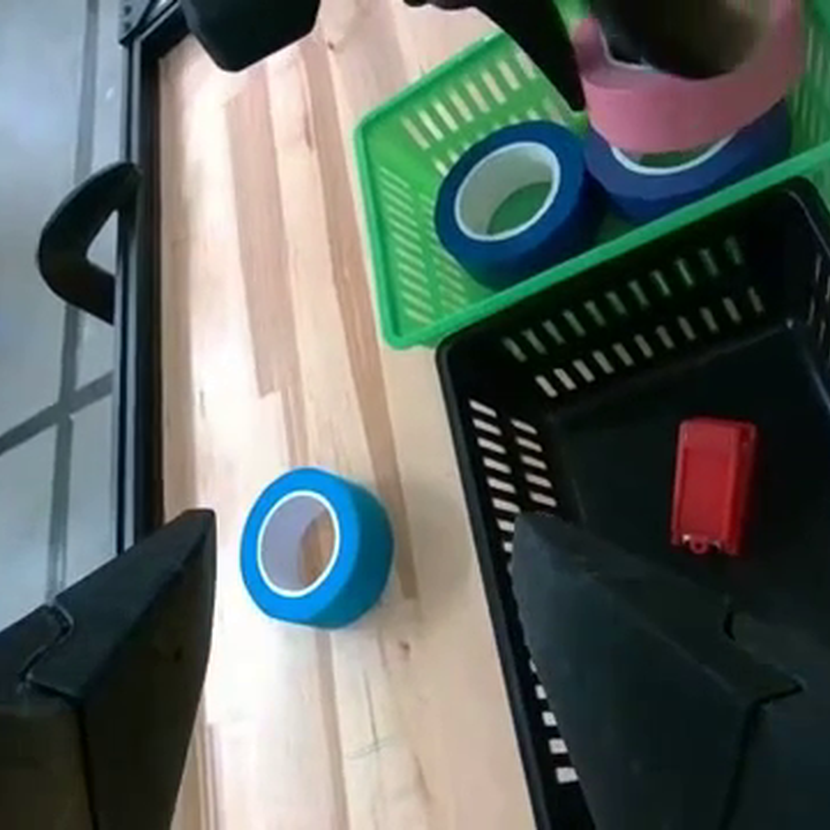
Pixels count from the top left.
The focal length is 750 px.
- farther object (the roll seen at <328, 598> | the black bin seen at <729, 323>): the roll
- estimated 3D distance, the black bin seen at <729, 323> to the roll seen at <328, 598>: 7 inches
